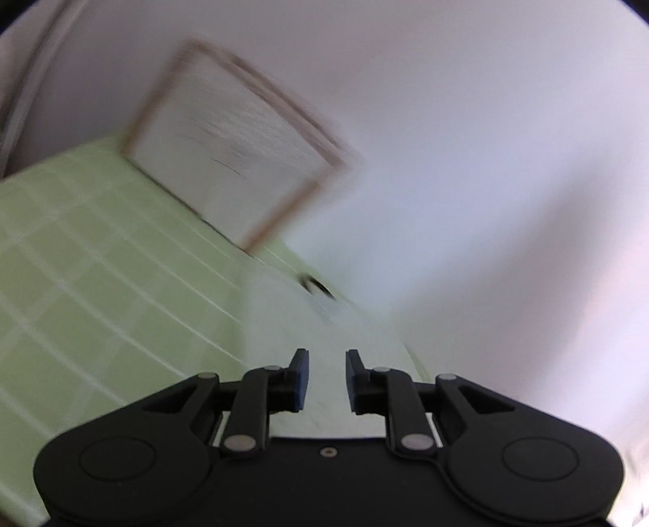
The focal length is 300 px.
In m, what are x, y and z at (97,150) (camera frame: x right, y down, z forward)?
(-0.232, -0.121, 0.214)

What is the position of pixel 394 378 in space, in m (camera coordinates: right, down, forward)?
(0.021, 0.035, 0.091)

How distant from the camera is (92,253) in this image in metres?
0.151

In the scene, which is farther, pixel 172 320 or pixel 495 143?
pixel 495 143

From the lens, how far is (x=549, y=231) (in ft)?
1.520

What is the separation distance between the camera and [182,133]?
256mm

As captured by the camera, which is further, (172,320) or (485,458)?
(172,320)

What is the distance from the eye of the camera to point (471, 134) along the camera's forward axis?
37.5 centimetres

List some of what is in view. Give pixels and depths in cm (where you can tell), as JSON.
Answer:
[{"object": "bag", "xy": [300, 324]}, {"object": "white wall", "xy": [487, 162], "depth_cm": 39.9}]

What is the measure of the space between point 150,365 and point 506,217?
20.79 inches

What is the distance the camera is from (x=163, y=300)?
18.3 cm

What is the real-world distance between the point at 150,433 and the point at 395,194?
0.428 meters

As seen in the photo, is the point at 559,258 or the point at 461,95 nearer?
the point at 461,95

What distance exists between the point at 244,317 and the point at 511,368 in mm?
693

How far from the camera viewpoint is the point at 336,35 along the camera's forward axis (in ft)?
0.971

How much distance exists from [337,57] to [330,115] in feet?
0.269

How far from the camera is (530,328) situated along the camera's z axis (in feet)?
1.890

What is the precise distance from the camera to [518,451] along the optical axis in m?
0.045
